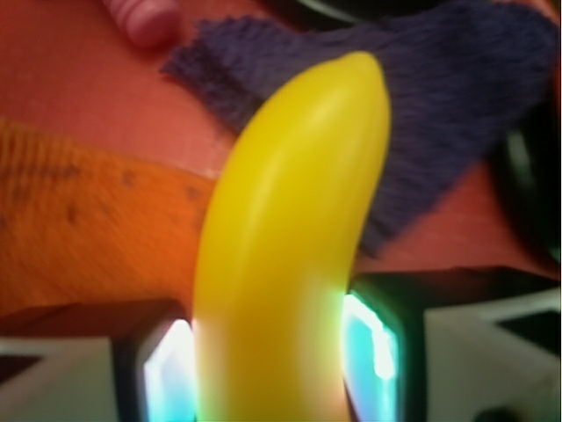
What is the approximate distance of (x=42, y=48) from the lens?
0.076 m

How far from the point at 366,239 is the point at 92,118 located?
0.079m

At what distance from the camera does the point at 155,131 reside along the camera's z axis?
0.078 m

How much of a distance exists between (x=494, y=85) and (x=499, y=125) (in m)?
0.010

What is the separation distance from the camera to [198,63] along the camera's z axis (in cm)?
7.2

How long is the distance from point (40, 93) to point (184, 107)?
4.0cm

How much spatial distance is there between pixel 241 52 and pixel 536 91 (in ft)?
0.266

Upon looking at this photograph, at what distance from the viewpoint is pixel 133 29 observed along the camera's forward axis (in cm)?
7.0

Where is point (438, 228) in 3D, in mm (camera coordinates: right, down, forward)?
(53, 4, 87)

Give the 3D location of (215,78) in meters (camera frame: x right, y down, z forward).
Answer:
(-0.013, -0.034, 0.072)

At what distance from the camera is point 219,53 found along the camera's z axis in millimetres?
68

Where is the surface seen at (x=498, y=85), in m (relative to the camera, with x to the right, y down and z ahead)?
(0.061, -0.034, 0.070)

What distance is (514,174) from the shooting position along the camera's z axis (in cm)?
8.2

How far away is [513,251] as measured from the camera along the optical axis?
0.091 meters

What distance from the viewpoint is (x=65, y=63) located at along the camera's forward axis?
77 mm

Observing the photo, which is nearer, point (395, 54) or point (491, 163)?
point (395, 54)

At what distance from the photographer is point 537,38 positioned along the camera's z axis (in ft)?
0.238

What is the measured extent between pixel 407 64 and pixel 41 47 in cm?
10.1
